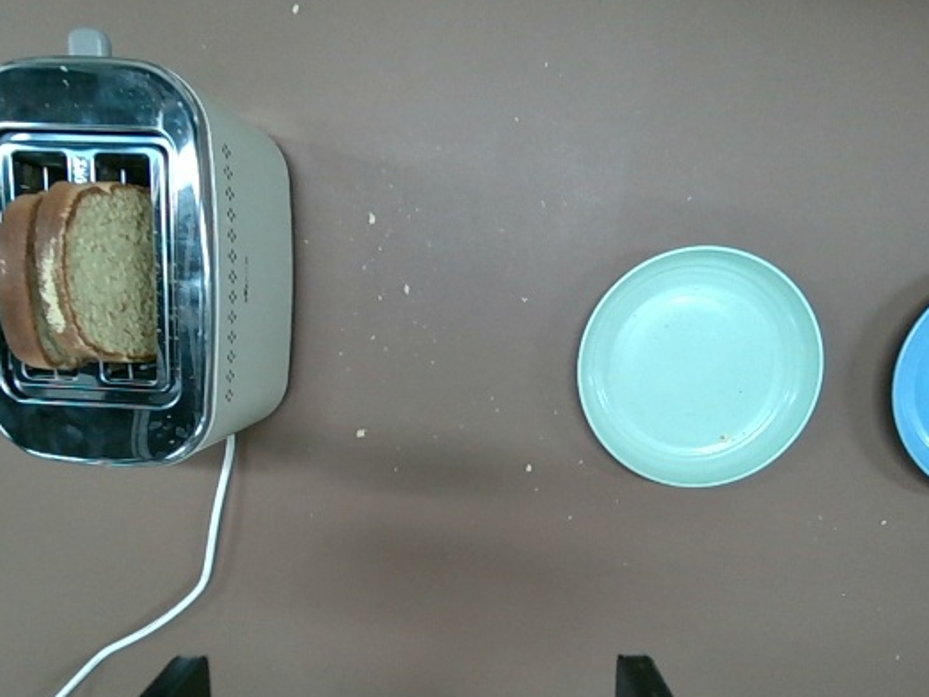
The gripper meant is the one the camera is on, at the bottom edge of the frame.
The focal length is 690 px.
### What horizontal-and-vertical displacement aligns the gripper with the toaster seen at (x=87, y=116)? Give it in cm.
In the plane normal to the approach direction, the tool must move to align with the toaster seen at (x=87, y=116) by 20.9 centimetres to the left and 21.4 centimetres up.

### Which way, and how far, should the hand shift sideways to be centered on the slice seen at (x=95, y=255)? Give it in cm.
With respect to the gripper tips, the lateral displacement of the slice seen at (x=95, y=255) is 20.1 centimetres to the left.

### Tell me how much farther the gripper must advance to line up with the slice seen at (x=95, y=255). Give it in cm.
Projected onto the approach axis, the distance from the fingertips to the slice seen at (x=95, y=255) comes to 24.5 centimetres.

### how far in front of the tool tip is the toaster seen at (x=87, y=116), along the approach
Give it in cm.
The gripper's remaining advance to be level with the toaster seen at (x=87, y=116) is 25.9 centimetres.

